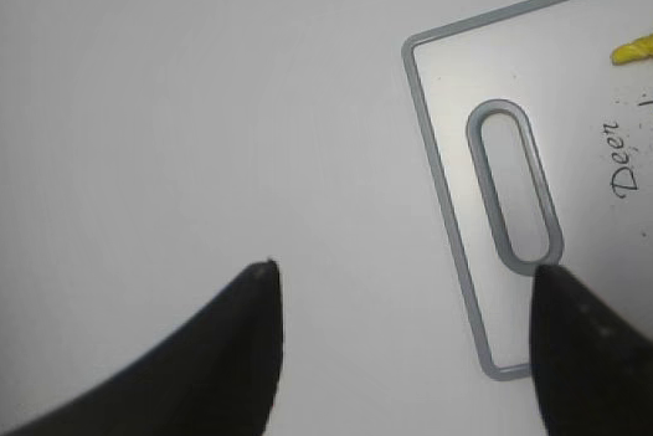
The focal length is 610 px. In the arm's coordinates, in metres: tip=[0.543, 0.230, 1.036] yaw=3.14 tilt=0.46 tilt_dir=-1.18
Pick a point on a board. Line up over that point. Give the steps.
Board: pixel (540, 29)
Going straight down, the gripper lands at: (476, 226)
Error right in the image ~ 0.039 m
Error up in the image ~ 0.123 m
Image right, in the arm's axes = (cos(yaw), sin(yaw)) = (cos(3.14), sin(3.14)) = (-1.000, 0.002)
Image up, in the arm's axes = (-sin(yaw), cos(yaw)) = (-0.002, -1.000)
Move = error right * image right + error up * image up = 0.039 * (-1.000, 0.002) + 0.123 * (-0.002, -1.000) = (-0.039, -0.123) m
Target = tip + move = (0.543, 0.230) + (-0.039, -0.123) = (0.504, 0.107) m
Length of the move = sqrt((-0.039)**2 + (-0.123)**2) = 0.129 m
Lined up to begin with (within 0.02 m)? 0.129 >= 0.02, so no
